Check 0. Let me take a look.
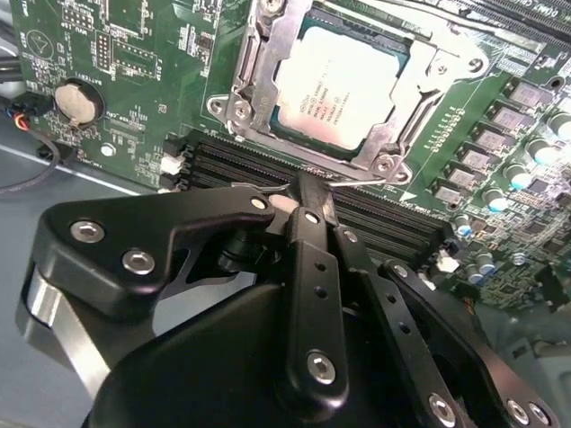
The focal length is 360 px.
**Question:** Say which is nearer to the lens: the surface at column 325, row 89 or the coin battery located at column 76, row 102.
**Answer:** the surface at column 325, row 89

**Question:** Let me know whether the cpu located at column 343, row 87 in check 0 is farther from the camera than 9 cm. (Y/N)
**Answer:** Y

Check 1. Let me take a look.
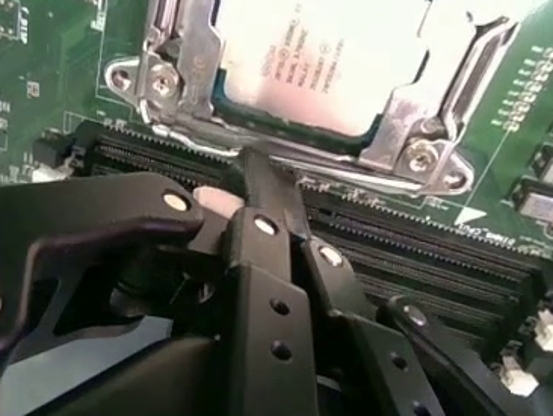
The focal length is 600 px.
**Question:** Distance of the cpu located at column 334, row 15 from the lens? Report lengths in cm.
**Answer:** 14.0 cm

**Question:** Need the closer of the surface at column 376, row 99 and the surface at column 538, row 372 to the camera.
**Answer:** the surface at column 376, row 99

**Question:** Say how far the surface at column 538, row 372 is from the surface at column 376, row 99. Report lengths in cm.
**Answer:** 9.6 cm

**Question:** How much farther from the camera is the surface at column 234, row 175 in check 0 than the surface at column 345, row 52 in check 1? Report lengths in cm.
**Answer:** 3.8 cm

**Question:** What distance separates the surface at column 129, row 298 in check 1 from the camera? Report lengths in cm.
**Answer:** 10.5 cm

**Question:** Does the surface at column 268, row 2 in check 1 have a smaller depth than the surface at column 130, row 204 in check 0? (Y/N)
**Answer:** N

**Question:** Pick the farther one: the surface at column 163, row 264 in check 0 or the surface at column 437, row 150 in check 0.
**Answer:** the surface at column 437, row 150 in check 0

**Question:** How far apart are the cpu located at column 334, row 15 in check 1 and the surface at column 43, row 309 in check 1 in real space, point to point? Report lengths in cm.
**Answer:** 9.2 cm

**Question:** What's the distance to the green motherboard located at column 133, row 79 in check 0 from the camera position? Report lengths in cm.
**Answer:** 16.5 cm

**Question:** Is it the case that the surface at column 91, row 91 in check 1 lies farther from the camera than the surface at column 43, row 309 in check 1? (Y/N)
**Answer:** Y

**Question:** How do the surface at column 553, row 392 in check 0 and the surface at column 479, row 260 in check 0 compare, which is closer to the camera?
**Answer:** the surface at column 553, row 392 in check 0

